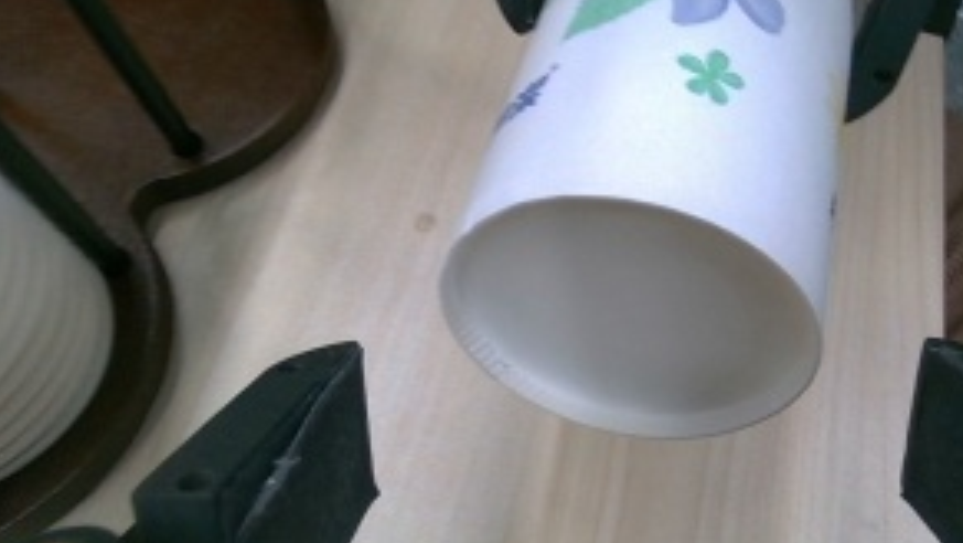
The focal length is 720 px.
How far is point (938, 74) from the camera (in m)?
0.242
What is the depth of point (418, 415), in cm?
18.0
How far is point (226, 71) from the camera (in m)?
0.203
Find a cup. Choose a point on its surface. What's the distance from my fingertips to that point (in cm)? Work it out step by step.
Where the fingertips would meet: pixel (631, 382), depth: about 11.4 cm
Cup: pixel (633, 269), depth: about 9.2 cm
Ahead = object depth - fingertip depth = 9.2 - 11.4 = -2.2 cm
Right of the fingertips: about -0.1 cm
Down from the fingertips: about -1.6 cm
Distance = sqrt(ahead^2 + right^2 + down^2) = sqrt((-2.2)^2 + (-0.1)^2 + (-1.6)^2) = 2.7 cm
